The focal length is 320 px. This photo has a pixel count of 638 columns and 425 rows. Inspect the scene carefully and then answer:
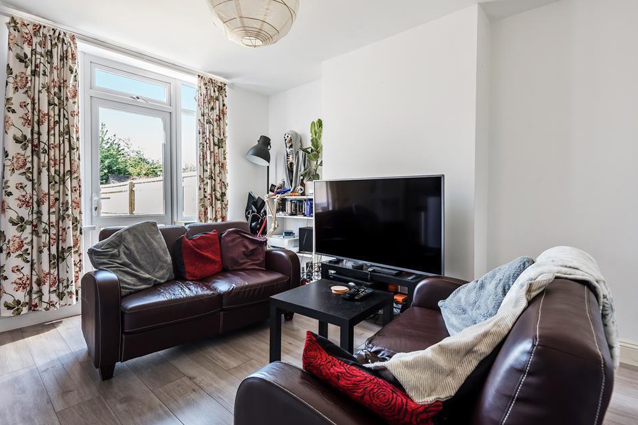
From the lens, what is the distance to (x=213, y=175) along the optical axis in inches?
155

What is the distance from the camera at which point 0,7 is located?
244 centimetres

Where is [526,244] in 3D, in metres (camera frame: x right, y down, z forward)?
(1.66, 0.26, 2.63)

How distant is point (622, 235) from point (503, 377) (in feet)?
7.84

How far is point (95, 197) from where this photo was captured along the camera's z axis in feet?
10.4

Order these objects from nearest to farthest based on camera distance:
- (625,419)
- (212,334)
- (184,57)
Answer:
(625,419) → (212,334) → (184,57)

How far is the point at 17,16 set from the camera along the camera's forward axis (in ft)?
8.27

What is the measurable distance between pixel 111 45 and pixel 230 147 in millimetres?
1656

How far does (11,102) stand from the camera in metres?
2.51

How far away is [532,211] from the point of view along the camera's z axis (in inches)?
102

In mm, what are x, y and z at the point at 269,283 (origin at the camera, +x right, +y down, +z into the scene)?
(-410, 587, 2620)

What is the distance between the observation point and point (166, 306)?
2.06 metres

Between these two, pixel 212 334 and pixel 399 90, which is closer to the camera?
pixel 212 334

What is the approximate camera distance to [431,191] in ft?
8.18

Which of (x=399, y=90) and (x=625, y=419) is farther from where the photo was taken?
(x=399, y=90)

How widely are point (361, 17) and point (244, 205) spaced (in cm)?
274

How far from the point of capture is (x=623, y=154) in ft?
7.42

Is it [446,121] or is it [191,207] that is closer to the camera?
[446,121]

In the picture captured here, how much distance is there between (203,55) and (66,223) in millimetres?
2112

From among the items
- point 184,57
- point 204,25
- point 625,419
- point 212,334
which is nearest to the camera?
point 625,419

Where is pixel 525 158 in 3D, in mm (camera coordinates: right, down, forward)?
(1646, -432, 2627)

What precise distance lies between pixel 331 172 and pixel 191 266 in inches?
68.3

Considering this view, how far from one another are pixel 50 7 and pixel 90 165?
1324 mm
